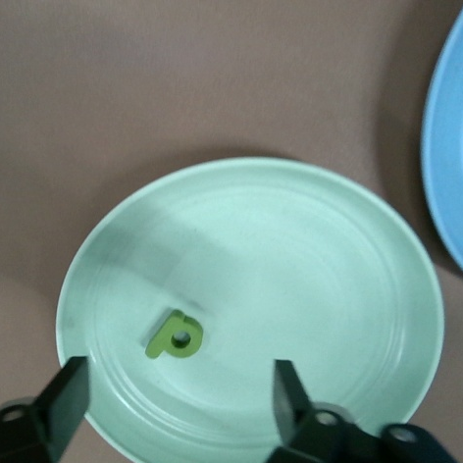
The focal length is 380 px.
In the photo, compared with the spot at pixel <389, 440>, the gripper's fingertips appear higher.
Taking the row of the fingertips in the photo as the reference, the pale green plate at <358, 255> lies above it.
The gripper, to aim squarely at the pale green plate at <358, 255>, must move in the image up.
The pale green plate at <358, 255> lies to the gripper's right.
